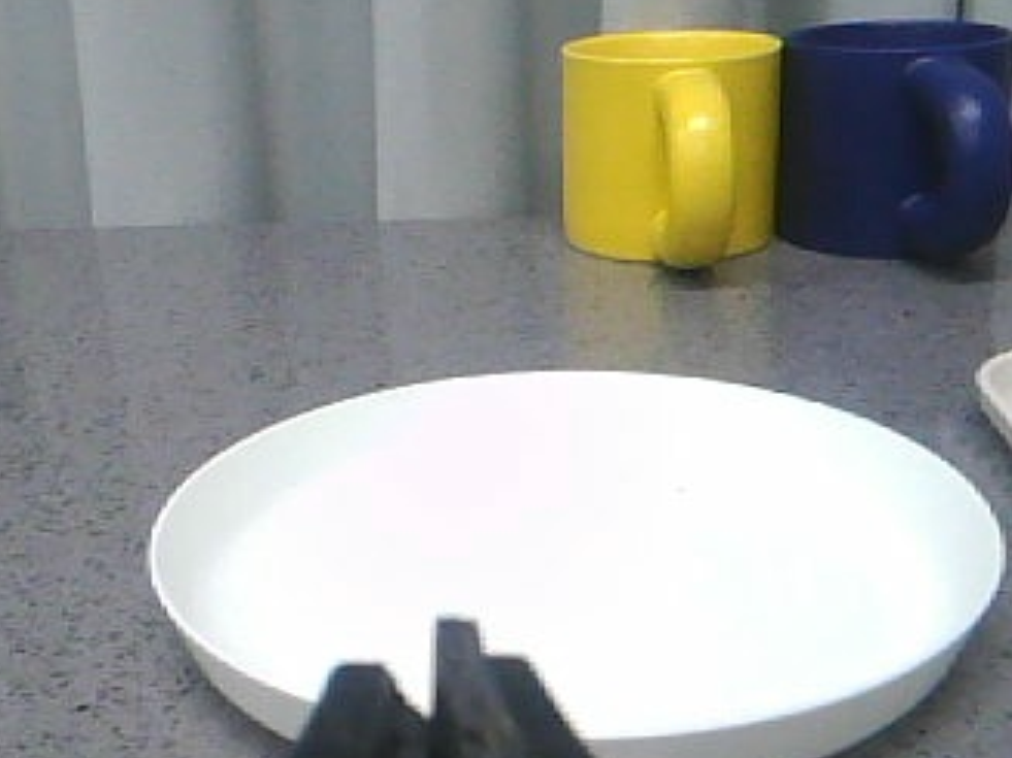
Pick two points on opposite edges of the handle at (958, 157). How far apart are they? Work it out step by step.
Real size ~ 7.0 cm
Edge pixels: (956, 256), (961, 61)
Size in pixels = sqrt((961 - 956)**2 + (256 - 61)**2) = 195 px
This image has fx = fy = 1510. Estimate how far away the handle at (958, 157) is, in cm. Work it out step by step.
Distance = focal length * real size / size in pixels = 1510 * 7.0 / 195 = 54.2 cm
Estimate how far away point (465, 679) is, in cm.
11.5
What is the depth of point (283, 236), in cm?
68.6
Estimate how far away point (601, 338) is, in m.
0.523
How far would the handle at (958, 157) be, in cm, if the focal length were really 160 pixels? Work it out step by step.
Distance = focal length * real size / size in pixels = 160 * 7.0 / 195 = 5.7 cm
